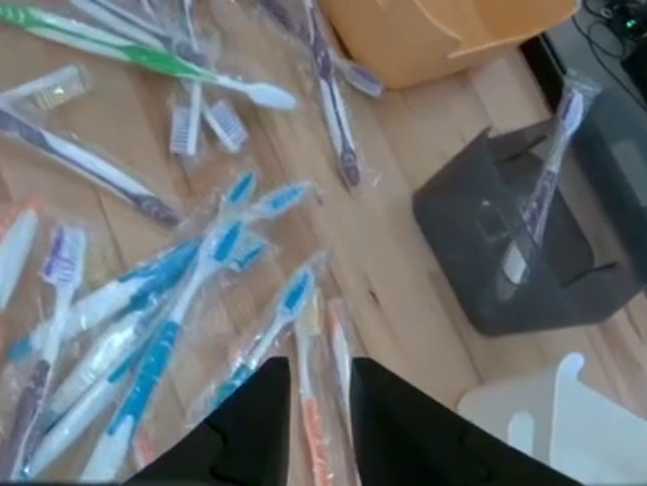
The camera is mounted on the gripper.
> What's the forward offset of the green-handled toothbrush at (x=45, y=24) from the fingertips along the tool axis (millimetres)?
About 231 millimetres
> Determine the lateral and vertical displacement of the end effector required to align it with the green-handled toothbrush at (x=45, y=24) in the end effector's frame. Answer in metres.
Left by 0.140 metres, then up by 0.094 metres
